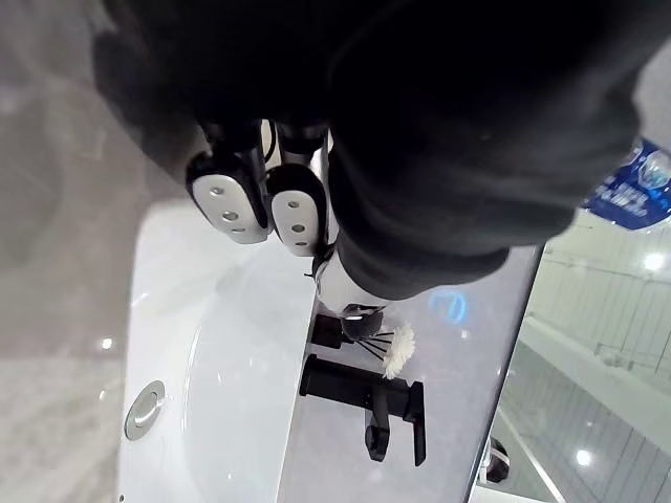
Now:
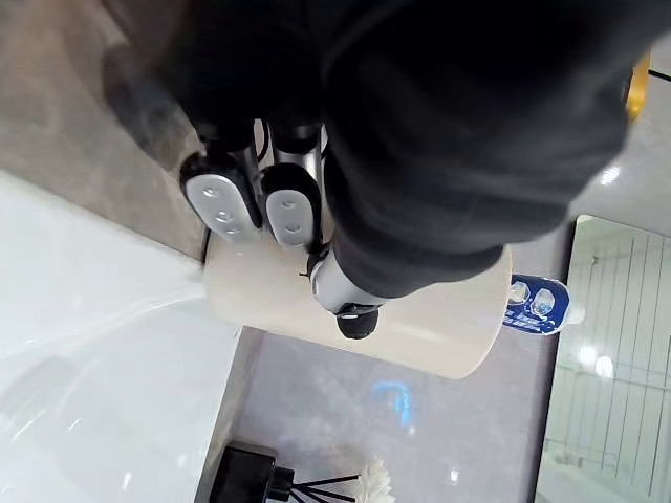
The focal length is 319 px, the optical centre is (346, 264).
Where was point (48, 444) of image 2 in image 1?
[247, 303]
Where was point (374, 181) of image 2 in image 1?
on the gripper
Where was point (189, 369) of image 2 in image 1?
[301, 271]
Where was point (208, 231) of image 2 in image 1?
hidden
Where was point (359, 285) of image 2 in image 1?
on the gripper
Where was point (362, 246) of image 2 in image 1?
on the gripper
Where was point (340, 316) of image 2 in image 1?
on the gripper
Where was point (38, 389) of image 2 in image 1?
[242, 279]
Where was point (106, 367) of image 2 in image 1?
[266, 270]
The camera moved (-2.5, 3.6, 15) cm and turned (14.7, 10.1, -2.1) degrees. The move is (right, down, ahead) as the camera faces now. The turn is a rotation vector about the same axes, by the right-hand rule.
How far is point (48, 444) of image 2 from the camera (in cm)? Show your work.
Match in image 1: (247, 303)
Lens distortion: small
Without the rotation = (247, 303) rotated by (-14.7, -10.1, 2.1) degrees = (168, 392)
Disparity in x = 168 − 48 = 120 px
Pixels from centre = 168 − 346 = -178 px
Depth = (focal length × move right − pixels from centre × move ahead) / disparity = (319 × (-2.5) − (-178) × 15) / 120 = (-797.5 − (-2670)) / 120 = 1872.5 / 120 = 15.6 cm
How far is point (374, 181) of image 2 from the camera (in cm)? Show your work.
Match in image 1: it moves with the camera, so can't triangulate
Depth ≈ 6.2 cm
